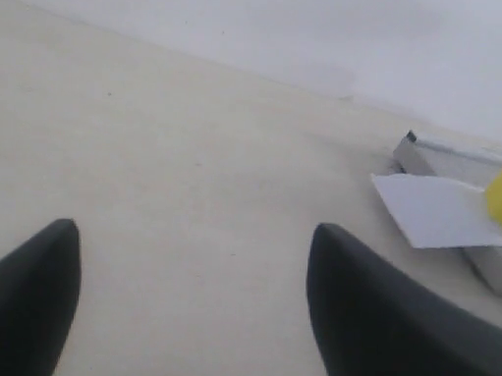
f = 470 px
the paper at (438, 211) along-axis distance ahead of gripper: 32 centimeters
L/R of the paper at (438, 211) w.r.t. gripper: Right
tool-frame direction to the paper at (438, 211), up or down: Down
